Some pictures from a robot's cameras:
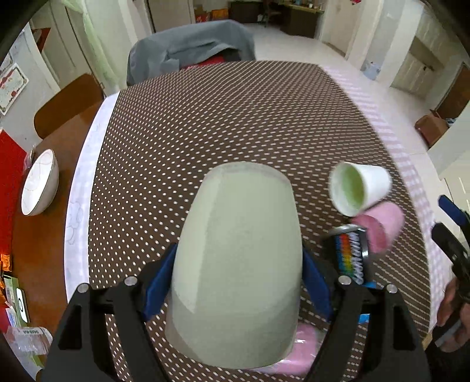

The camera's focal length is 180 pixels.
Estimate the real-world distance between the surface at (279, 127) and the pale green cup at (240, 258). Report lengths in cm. 27.6
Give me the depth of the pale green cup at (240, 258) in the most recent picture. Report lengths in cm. 7.4
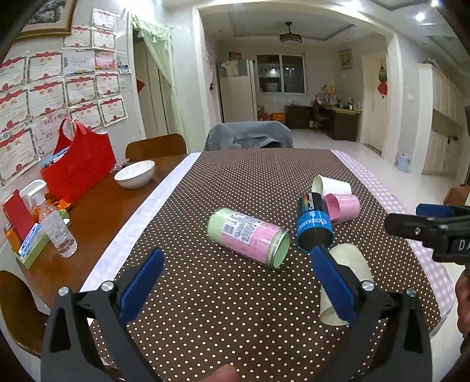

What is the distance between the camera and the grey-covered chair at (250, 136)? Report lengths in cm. 99.2
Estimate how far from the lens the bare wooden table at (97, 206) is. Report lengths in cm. 50.1
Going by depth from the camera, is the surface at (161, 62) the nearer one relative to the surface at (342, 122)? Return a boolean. True
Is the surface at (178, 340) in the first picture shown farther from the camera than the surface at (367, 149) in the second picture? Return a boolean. False
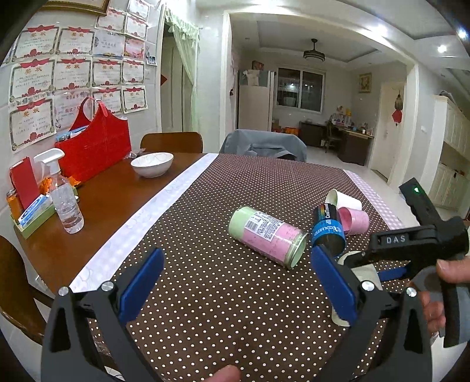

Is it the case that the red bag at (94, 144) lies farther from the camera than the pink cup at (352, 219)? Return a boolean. True
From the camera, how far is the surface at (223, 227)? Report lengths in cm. 37.6
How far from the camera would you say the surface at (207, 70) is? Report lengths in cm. 192.4
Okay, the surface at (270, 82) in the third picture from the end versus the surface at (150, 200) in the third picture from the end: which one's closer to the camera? surface at (150, 200) in the third picture from the end
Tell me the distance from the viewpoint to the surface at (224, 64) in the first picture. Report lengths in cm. 39.8
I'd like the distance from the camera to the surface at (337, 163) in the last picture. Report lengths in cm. 325.1
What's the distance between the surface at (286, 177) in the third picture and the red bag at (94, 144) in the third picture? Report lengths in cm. 81.5
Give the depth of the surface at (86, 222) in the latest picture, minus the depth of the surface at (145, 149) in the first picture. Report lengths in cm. 6.7
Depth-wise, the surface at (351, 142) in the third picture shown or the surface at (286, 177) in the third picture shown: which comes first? surface at (286, 177) in the third picture shown
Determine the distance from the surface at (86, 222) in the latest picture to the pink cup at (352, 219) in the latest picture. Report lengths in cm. 63.4
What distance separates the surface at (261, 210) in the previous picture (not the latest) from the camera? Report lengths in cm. 41.1
